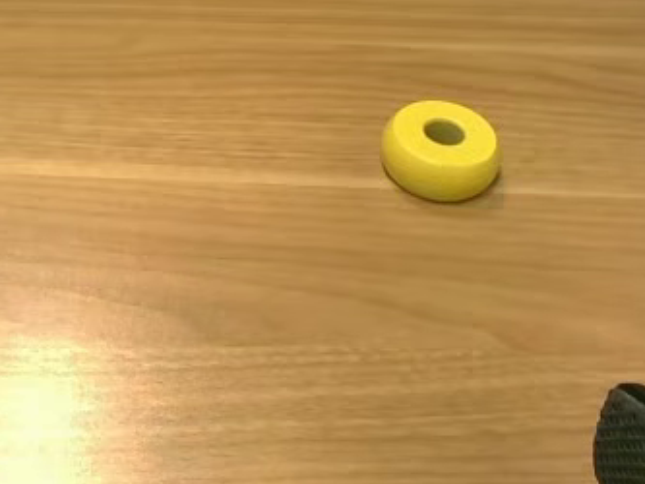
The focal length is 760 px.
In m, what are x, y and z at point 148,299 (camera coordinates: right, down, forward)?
(-0.061, 0.020, 0.262)

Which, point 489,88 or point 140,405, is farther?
point 489,88

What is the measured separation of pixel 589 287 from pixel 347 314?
0.303ft

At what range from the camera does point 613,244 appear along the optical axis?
1.017 ft

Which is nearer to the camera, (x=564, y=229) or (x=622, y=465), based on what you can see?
(x=622, y=465)

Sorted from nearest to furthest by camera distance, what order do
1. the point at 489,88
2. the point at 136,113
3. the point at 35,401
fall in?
the point at 35,401 < the point at 136,113 < the point at 489,88

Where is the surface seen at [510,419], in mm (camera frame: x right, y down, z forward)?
(57, 55, 250)

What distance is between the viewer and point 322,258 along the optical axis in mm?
286

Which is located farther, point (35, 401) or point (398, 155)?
point (398, 155)

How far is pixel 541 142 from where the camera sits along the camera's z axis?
0.350 m

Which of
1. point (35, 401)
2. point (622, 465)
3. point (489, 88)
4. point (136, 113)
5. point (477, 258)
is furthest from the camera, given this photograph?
point (489, 88)

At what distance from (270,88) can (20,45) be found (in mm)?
128

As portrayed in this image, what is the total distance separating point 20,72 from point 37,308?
0.144 meters

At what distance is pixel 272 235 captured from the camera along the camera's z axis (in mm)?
291

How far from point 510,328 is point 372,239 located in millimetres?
59

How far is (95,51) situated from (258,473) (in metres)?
0.230

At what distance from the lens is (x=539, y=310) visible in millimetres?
282

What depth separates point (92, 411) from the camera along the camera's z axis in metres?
0.230

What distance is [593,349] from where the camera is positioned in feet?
0.896

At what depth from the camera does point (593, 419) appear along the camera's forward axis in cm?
25.4

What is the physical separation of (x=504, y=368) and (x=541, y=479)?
0.038 meters

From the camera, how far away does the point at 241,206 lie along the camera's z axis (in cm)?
29.9

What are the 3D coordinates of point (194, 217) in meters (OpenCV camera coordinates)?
(-0.050, -0.010, 0.291)
